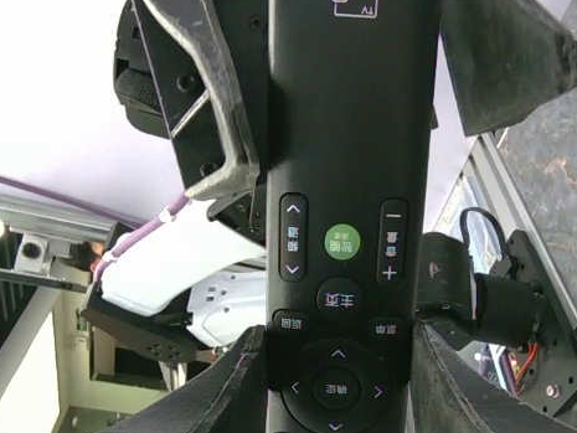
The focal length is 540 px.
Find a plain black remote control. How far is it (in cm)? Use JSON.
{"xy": [354, 24], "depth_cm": 11.9}
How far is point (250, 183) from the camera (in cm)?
12.8
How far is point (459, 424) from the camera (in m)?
0.083
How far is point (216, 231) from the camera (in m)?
0.369
